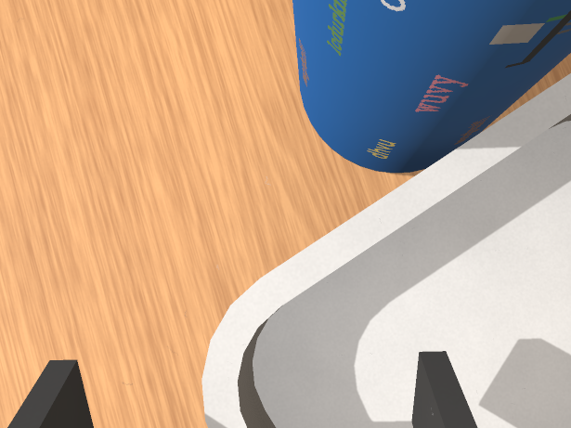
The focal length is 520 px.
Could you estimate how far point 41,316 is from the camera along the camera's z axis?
145 millimetres

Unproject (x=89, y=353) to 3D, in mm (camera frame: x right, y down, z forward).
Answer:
(-53, 38, 143)

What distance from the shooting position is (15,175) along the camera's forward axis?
151mm

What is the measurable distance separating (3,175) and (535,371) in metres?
0.155

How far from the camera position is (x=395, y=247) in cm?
13.9

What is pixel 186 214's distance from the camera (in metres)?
0.147

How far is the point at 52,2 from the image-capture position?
15.7 centimetres

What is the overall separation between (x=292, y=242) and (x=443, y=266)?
0.135 feet

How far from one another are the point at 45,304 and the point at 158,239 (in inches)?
1.39

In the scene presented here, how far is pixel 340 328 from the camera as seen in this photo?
0.137 m

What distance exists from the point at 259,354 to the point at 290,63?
0.268 feet

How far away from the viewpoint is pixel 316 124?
0.137 metres

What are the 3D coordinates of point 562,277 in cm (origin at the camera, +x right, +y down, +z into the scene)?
(7.3, 1.7, 13.6)

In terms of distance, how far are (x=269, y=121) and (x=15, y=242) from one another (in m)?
0.079

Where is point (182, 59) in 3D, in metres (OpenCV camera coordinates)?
(-0.030, -0.045, 0.152)

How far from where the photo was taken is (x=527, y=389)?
0.435ft

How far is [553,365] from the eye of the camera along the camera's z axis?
133 mm

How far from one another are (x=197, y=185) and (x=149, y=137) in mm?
19
